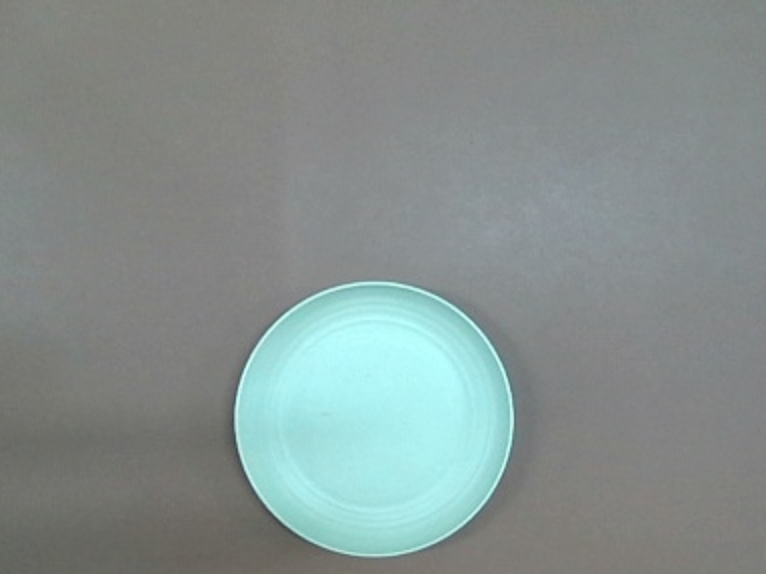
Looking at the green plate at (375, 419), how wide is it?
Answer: about 22.9 cm
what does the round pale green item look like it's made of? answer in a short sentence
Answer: it looks like it's made of plastic.
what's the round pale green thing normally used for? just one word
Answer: eating
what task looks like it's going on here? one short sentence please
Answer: no clear task is going on, there's just an empty plate sitting on a plain surface.
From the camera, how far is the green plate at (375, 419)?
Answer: about 64.4 cm
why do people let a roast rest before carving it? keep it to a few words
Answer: so it keeps its juices
